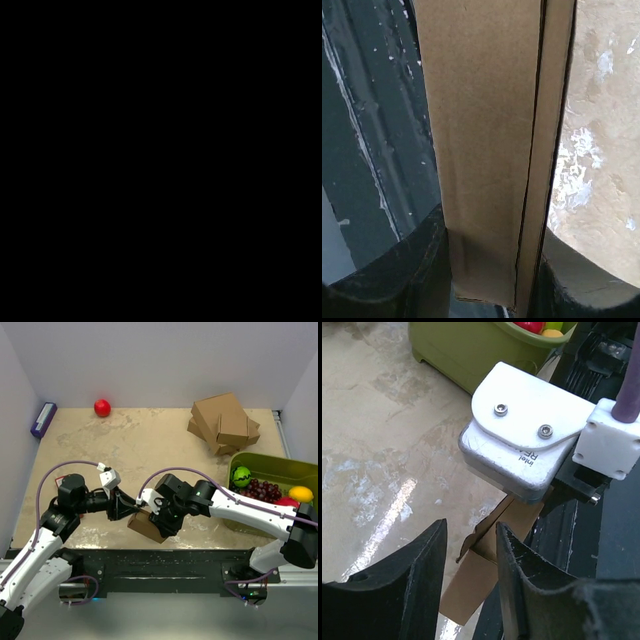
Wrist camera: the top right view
How far off is point (353, 220) from the thin brown cardboard paper box at (481, 65)? Round it. Don't use digits.
Answer: Twenty-seven centimetres.
Find the distance between the thin brown cardboard paper box at (481, 65) and the camera. Round it. Don't use digits.
Answer: Eight centimetres.
How much depth separates point (612, 44) from point (353, 220)? Round it. Don't use digits.
Answer: Nine centimetres.
